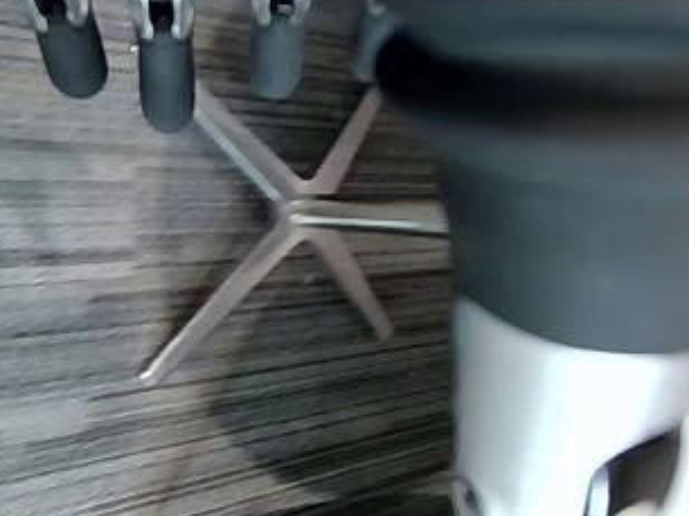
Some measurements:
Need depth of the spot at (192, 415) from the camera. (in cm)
71.6 cm

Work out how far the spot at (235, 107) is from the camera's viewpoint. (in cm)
70.1 cm

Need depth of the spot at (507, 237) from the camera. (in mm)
61 mm

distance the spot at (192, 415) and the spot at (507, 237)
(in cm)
69.9 cm

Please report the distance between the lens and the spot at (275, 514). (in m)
0.801 m

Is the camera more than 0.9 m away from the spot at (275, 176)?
no

